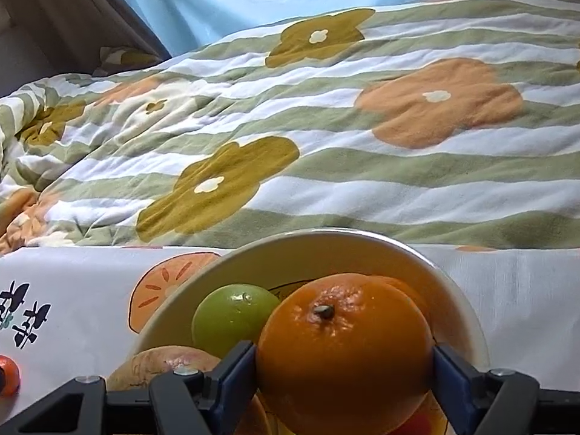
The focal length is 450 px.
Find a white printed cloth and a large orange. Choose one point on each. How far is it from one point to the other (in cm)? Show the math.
White printed cloth: pixel (576, 308), depth ~ 22.5 cm
Large orange: pixel (342, 356), depth ~ 11.8 cm
Offset across the image ~ 13.1 cm
Depth offset = 22.5 - 11.8 = 10.7 cm
Straight-line distance = sqrt(offset across the image**2 + depth offset**2) = sqrt(13.1**2 + 10.7**2) = 16.9 cm
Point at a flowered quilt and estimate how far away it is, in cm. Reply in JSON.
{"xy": [394, 126], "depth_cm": 70.7}
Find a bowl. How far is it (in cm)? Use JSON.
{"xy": [461, 308], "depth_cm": 20.9}
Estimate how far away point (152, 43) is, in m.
1.561
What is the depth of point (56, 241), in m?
0.815
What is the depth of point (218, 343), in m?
0.222
